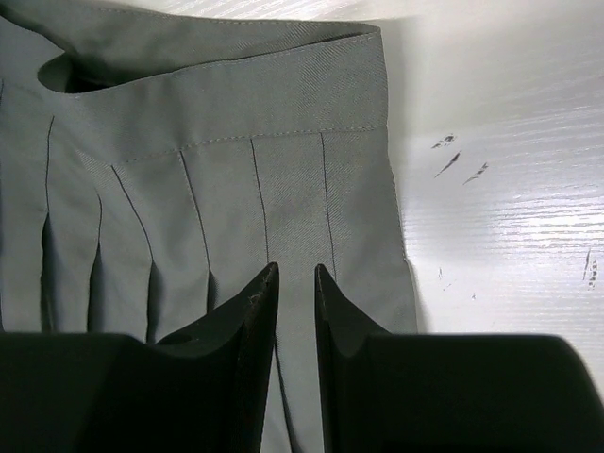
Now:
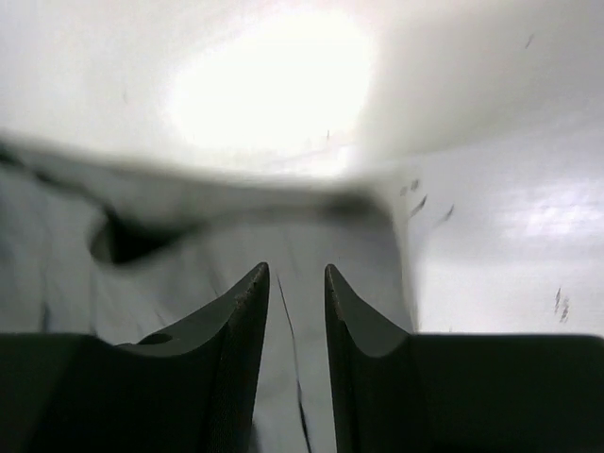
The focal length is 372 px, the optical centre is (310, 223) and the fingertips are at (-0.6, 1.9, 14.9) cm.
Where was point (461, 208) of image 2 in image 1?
[493, 167]
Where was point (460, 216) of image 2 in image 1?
[490, 175]
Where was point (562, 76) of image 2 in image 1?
out of view
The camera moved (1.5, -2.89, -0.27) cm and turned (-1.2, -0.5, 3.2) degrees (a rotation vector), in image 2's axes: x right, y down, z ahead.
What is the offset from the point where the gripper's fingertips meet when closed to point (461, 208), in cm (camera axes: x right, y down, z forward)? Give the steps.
Match in image 1: (493, 167)
Lens distortion: small
Corrected for the turn = (493, 167) rotated by (1.2, 0.5, -3.2) degrees = (494, 148)
Parallax in y = 148 - 208 = -60 px
Pixels from centre = 148 - 223 = -75 px
Depth = (focal length · move down - pixels from centre · move ahead) / parallax = (372 · (-2.89) - (-75) · (-0.27)) / (-60) = (-1075.08 - 20.25) / (-60) = -1095.33 / (-60) = 18.3 cm
Right of the camera = (x - centre x) · depth / focal length = (461 - 310) · 18.3 / 372 = 7.4 cm
Down from the camera = (y - centre y) · depth / focal length = (208 - 223) · 18.3 / 372 = -0.7 cm
Offset = (right, down, depth) - fingertips = (7.4, -0.7, 18.3) - (-0.6, 1.9, 14.9) = (8.0, -2.6, 3.4) cm
Between the fingers? no
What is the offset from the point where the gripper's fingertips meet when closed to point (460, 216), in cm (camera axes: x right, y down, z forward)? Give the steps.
Match in image 1: (490, 175)
Lens distortion: small
Corrected for the turn = (490, 175) rotated by (1.2, 0.5, -3.2) degrees = (491, 157)
Parallax in y = 157 - 216 = -59 px
Pixels from centre = 157 - 223 = -66 px
Depth = (focal length · move down - pixels from centre · move ahead) / parallax = (372 · (-2.89) - (-66) · (-0.27)) / (-59) = (-1075.08 - 17.82) / (-59) = -1092.9 / (-59) = 18.5 cm
Right of the camera = (x - centre x) · depth / focal length = (460 - 310) · 18.5 / 372 = 7.5 cm
Down from the camera = (y - centre y) · depth / focal length = (216 - 223) · 18.5 / 372 = -0.3 cm
Offset = (right, down, depth) - fingertips = (7.5, -0.3, 18.5) - (-0.6, 1.9, 14.9) = (8.1, -2.2, 3.6) cm
Between the fingers? no
